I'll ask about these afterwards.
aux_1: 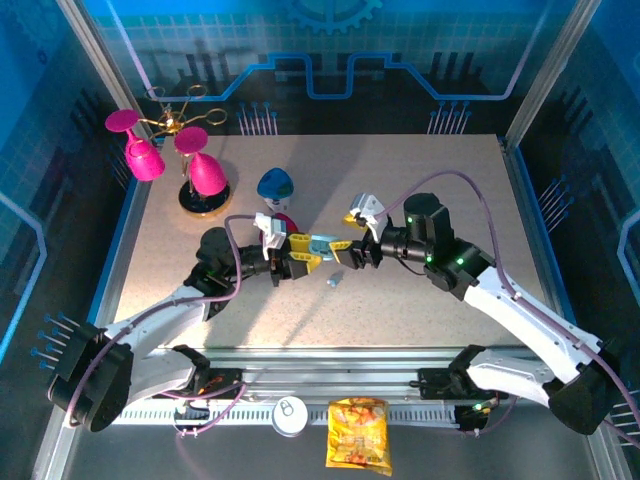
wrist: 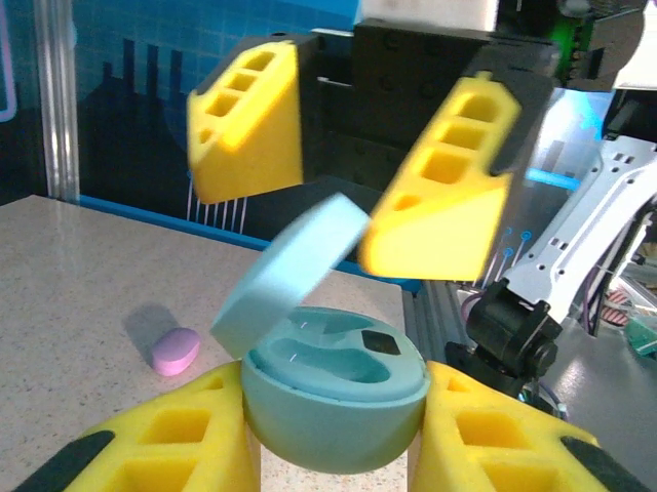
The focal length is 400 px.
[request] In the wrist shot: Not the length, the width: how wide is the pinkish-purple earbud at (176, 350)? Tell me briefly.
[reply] 58 mm wide.
